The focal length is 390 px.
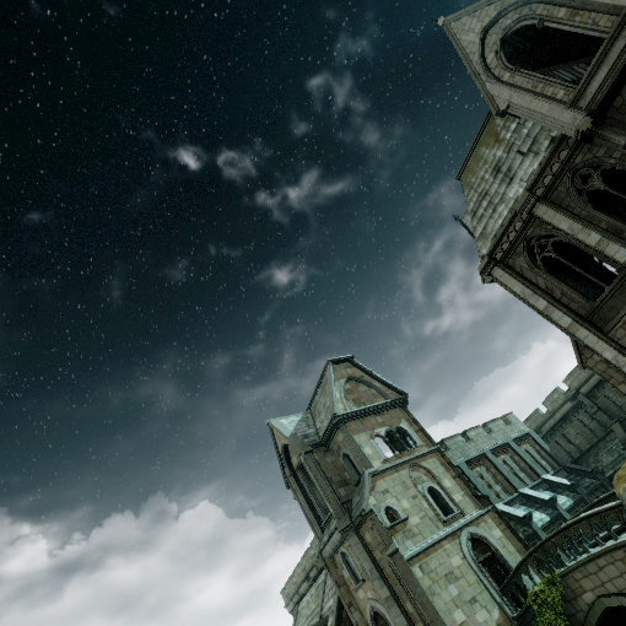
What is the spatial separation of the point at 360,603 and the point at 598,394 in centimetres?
2653

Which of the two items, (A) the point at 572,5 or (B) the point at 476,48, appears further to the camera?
(B) the point at 476,48

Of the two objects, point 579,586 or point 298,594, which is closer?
point 579,586

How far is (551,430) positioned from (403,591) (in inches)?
1000

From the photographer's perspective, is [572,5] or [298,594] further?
[298,594]

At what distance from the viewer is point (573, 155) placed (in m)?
17.3

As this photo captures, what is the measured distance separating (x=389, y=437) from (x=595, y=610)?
15319 mm

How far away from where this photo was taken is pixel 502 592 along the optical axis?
17897mm

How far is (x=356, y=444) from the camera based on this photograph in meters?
23.3

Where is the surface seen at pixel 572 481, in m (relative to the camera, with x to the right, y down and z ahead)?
(18.65, 12.16, 27.10)

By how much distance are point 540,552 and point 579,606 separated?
2.15 metres

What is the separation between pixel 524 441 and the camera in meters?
32.0

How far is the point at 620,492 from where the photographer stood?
28.4 feet

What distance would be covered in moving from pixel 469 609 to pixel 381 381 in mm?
14289

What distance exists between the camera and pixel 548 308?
17810mm

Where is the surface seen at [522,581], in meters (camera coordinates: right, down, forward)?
(9.68, 12.39, 17.12)

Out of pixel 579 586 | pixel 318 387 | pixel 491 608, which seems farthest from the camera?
pixel 318 387

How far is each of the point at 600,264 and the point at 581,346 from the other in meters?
8.33

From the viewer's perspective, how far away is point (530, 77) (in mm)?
17701

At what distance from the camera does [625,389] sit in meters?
15.9

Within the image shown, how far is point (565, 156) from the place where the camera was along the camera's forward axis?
56.8 ft

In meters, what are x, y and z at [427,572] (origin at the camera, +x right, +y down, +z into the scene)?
(5.59, 12.59, 18.03)

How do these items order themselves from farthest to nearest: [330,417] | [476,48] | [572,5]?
[330,417] > [476,48] > [572,5]
